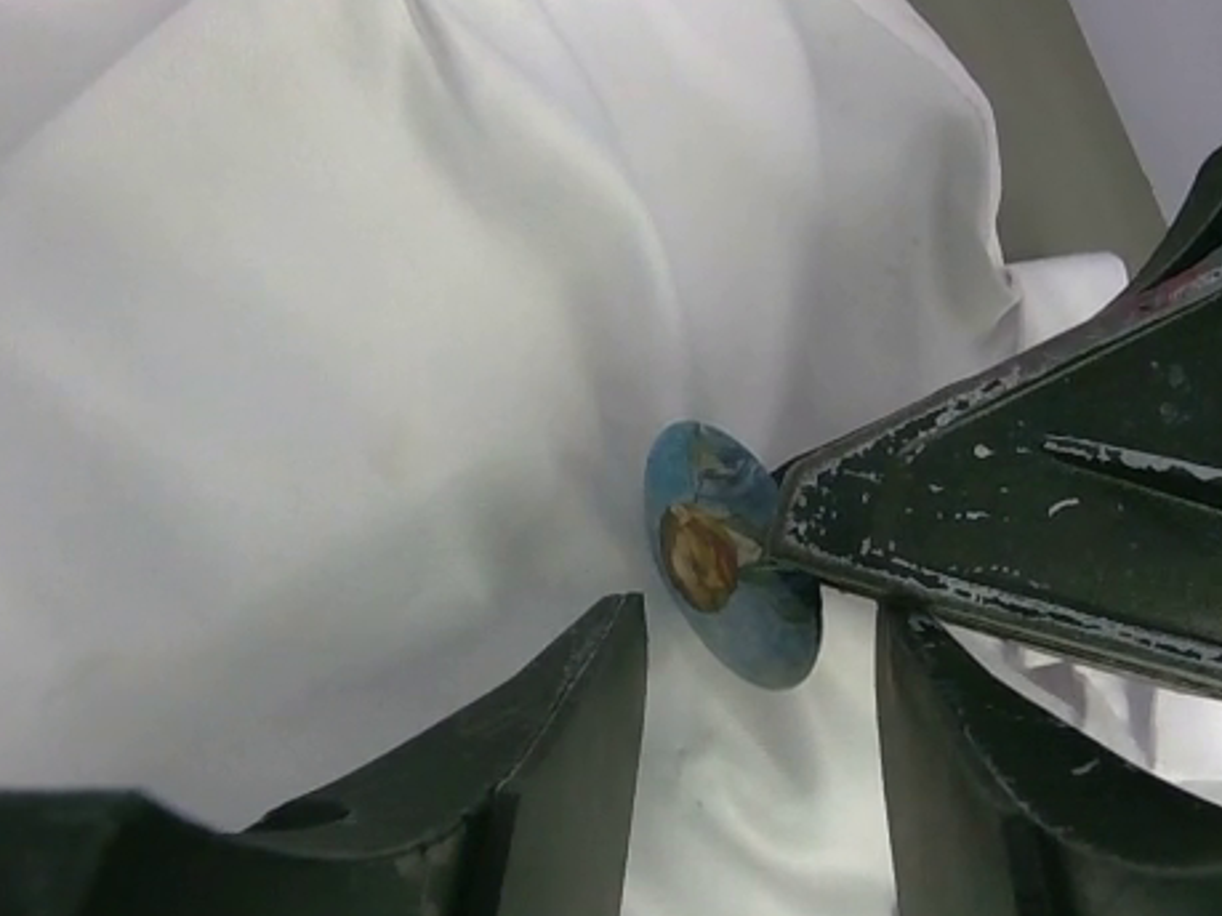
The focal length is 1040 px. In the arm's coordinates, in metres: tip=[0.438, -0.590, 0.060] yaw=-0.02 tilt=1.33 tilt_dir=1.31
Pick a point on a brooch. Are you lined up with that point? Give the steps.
Brooch: pixel (730, 547)
Spot straight below the gripper: (754, 617)
Offset right in the image ≈ -0.006 m
Offset up in the image ≈ 0.009 m
Image right, in the arm's axes = (cos(yaw), sin(yaw)) = (cos(-0.02), sin(-0.02)) = (1.000, -0.020)
Image up, in the arm's axes = (-sin(yaw), cos(yaw)) = (0.020, 1.000)
Move = offset right * image right + offset up * image up = -0.006 * (1.000, -0.020) + 0.009 * (0.020, 1.000) = (-0.006, 0.009) m
New position = tip + move = (0.438, -0.590) + (-0.006, 0.009) = (0.432, -0.581) m
Distance to move = sqrt((-0.006)^2 + 0.009^2) = 0.011 m
Lined up (within 0.02 m)? 0.011 < 0.02, so yes
